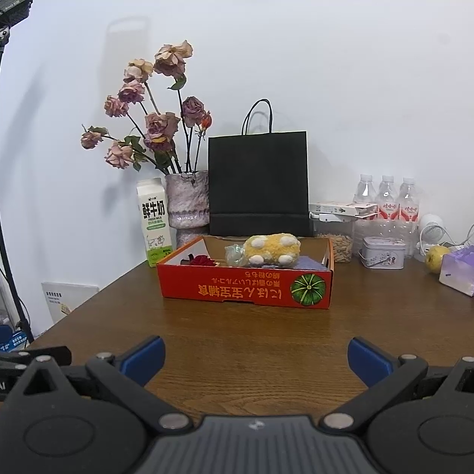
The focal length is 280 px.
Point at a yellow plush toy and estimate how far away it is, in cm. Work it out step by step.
Location: (278, 249)
Endpoints: (244, 250), (299, 250)
Size in pixels = 299 - 244 = 55 px
True size ~ 9.8 cm
Distance = focal length * true size / size in pixels = 280 * 9.8 / 55 = 49.9 cm
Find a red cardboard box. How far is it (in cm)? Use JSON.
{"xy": [304, 289], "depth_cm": 46.4}
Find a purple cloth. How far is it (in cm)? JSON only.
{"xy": [471, 256], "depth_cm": 48.4}
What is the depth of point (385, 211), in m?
0.674
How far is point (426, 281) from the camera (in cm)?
55.5
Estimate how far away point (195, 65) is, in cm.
66.2
